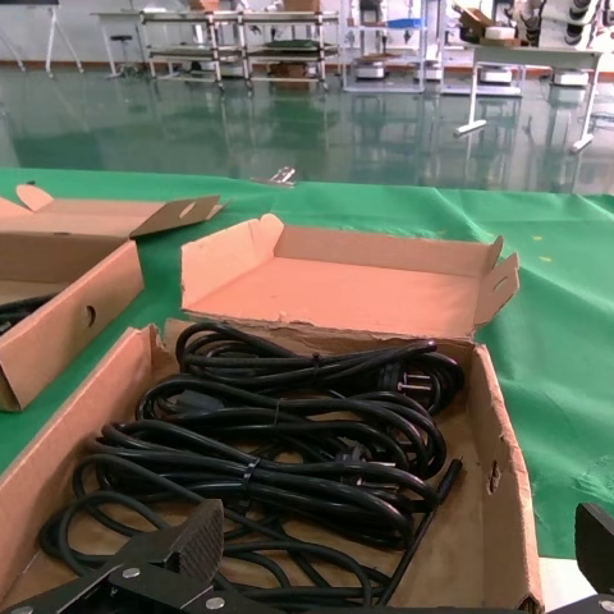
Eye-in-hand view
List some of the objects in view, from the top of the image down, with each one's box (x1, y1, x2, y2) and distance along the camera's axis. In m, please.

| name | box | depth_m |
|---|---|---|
| metal shelf rack | [339, 0, 429, 93] | 4.697 |
| metal shelf rack | [437, 0, 526, 97] | 4.264 |
| open cardboard box | [459, 8, 496, 40] | 2.888 |
| metal shelf rack | [139, 10, 247, 90] | 4.878 |
| metal shelf rack | [242, 12, 340, 91] | 4.532 |
| white folding table | [454, 45, 602, 152] | 2.738 |
| coiled black power cable | [40, 324, 464, 611] | 0.288 |

